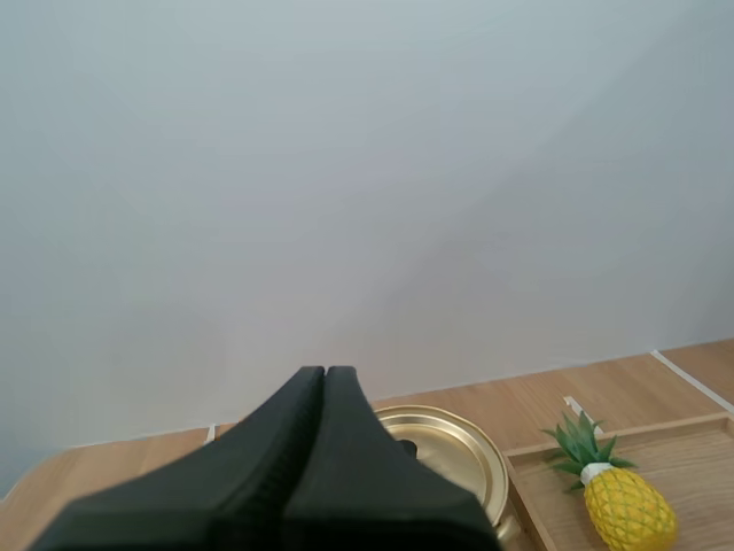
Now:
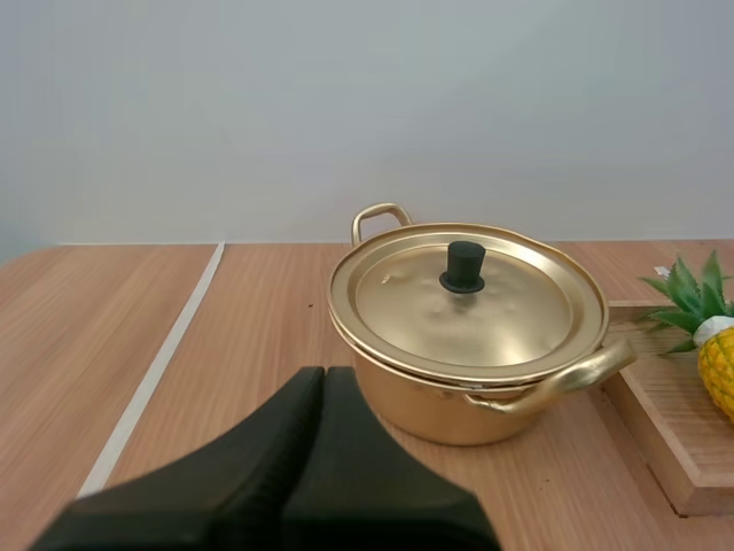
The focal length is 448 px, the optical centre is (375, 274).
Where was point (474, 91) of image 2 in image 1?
[400, 288]
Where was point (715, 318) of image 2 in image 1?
[589, 466]
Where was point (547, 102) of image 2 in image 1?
[457, 287]
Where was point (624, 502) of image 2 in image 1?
out of view
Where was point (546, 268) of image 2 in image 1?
[467, 441]
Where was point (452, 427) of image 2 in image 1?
out of view
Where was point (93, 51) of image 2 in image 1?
[102, 300]
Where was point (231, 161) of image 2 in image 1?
[215, 361]
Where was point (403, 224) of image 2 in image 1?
hidden
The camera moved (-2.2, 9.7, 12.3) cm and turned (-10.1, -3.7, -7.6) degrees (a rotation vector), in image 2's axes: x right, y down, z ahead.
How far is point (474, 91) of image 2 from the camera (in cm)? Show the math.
In image 1: (400, 288)
Lens distortion: small
Corrected for the turn = (400, 288) rotated by (10.1, 3.7, 7.6) degrees = (433, 214)
Disparity in y = 214 - 91 = 123 px
Pixels from centre = 214 - 274 = -60 px
Depth = (focal length · move down - pixels from centre · move ahead) / disparity = (448 · 9.7 - (-60) · 12.3) / 123 = (4345.6 - (-738)) / 123 = 5083.6 / 123 = 41.3 cm
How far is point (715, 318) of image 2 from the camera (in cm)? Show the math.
In image 1: (589, 466)
Lens distortion: small
Corrected for the turn = (589, 466) rotated by (10.1, 3.7, 7.6) degrees = (589, 410)
Disparity in x = 589 - 715 = -126 px
Pixels from centre = 589 - 375 = 214 px
Depth = (focal length · move right - pixels from centre · move ahead) / disparity = (448 · (-2.2) - 214 · 12.3) / (-126) = (-985.6 - 2632.2) / (-126) = -3617.8 / (-126) = 28.7 cm
